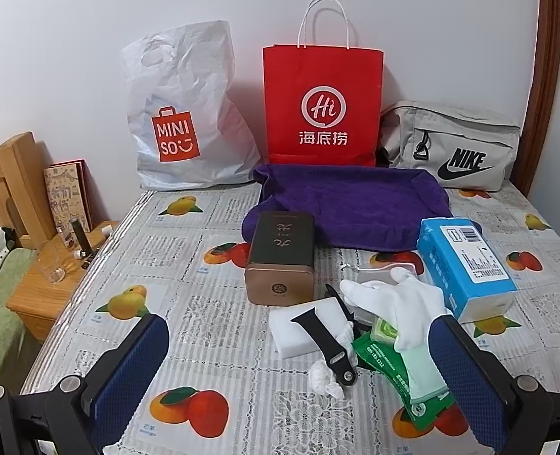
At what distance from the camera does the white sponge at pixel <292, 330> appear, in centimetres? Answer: 31.3 centimetres
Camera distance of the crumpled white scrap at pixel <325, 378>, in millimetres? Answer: 296 millimetres
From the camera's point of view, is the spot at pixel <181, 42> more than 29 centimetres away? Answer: Yes
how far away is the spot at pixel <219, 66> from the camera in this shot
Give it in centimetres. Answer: 47.9 centimetres
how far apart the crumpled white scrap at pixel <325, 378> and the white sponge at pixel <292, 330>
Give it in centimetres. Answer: 6.3 centimetres
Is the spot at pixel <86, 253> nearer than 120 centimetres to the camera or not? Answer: Yes
